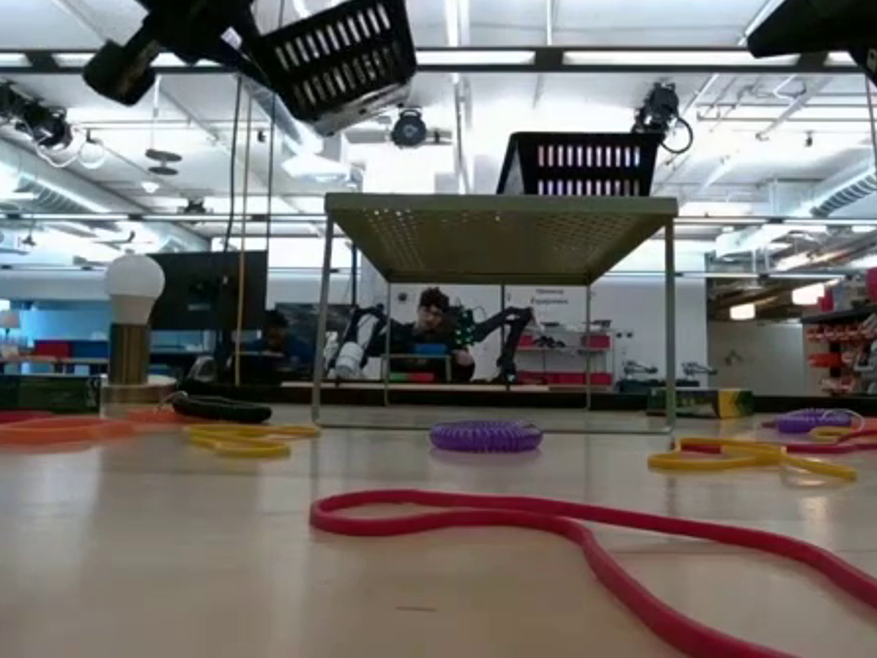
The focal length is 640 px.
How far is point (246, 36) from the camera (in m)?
0.440
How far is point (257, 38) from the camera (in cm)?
44.2
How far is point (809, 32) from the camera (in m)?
0.362
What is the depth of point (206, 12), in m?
0.502
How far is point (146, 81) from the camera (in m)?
0.481
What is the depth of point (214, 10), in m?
0.506
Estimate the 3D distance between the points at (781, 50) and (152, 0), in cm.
40.4
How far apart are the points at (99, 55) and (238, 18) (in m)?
0.094
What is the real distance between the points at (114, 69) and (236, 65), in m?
0.078
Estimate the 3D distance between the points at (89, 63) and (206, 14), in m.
0.112
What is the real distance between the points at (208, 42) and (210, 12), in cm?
9.1
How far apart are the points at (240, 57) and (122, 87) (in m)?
0.089
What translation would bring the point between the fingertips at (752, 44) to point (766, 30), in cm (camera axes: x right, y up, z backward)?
0.4, 0.5, 0.8
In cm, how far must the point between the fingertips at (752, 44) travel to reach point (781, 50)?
1.7
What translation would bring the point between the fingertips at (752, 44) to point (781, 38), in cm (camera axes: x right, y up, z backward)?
1.1, -0.2, 1.3
